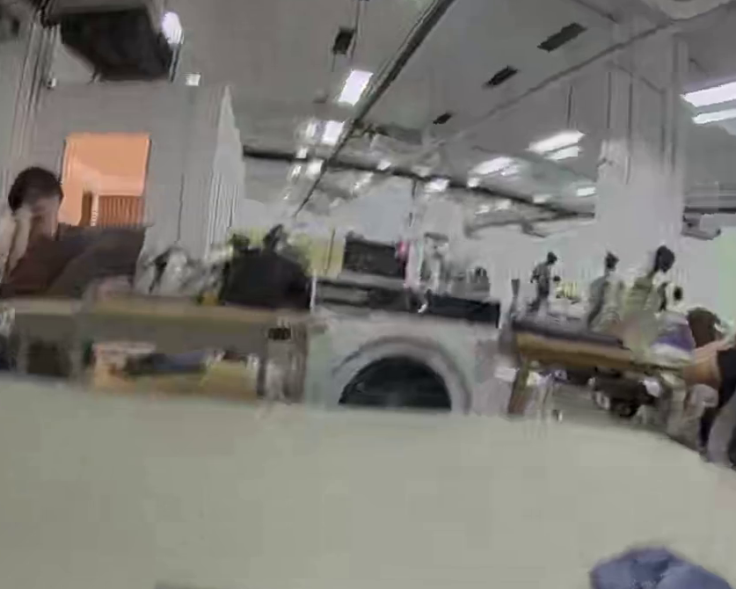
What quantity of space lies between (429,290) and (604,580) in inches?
42.07

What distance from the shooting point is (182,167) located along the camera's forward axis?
5.875 m

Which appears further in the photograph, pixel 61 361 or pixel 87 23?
pixel 87 23

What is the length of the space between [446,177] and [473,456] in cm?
849.3

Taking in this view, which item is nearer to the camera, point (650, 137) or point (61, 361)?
point (61, 361)

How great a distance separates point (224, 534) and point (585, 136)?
818.6 centimetres

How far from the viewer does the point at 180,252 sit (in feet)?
4.501

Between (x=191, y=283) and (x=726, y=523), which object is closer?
(x=726, y=523)

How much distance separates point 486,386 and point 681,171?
22.068 feet

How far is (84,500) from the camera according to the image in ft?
1.595

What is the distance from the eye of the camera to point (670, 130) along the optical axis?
627.3 centimetres

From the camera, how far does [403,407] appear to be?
1.493 meters

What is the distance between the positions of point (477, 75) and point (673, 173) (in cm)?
392.9

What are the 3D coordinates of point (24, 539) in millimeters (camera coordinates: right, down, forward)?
(-345, 228, 376)

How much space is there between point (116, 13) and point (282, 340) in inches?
187.57

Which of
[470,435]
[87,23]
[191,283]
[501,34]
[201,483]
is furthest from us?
[501,34]

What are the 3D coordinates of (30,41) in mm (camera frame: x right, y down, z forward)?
(-3821, -3289, 4705)

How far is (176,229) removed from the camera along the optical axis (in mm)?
5911

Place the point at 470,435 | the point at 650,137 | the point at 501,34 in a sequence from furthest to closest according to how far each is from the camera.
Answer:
the point at 501,34 → the point at 650,137 → the point at 470,435

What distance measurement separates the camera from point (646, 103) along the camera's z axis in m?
6.214

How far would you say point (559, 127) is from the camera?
772.0 centimetres

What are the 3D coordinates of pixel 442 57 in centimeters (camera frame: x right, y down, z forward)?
(135.7, -427.3, 843.9)

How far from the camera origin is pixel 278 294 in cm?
136.9
